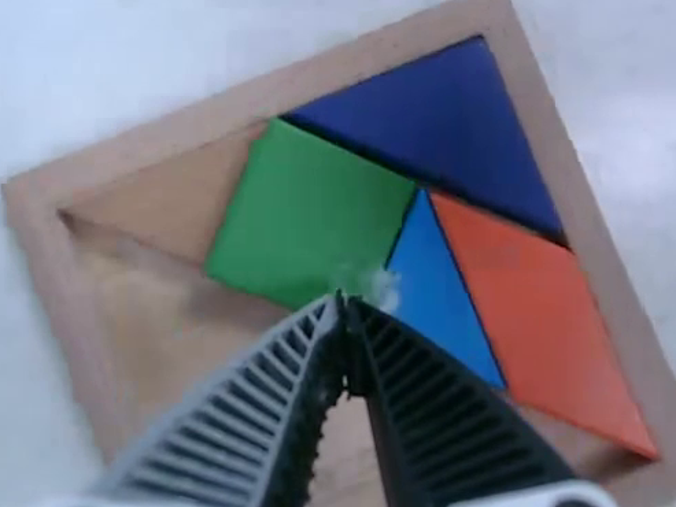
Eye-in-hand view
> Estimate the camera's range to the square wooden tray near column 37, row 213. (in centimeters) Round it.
14 cm
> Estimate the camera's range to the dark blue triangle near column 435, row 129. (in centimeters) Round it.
14 cm
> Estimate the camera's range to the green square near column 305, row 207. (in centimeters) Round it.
14 cm
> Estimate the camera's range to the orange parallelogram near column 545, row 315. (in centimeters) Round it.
14 cm
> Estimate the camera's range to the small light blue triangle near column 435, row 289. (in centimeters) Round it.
14 cm
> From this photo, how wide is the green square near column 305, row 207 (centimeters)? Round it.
4 cm
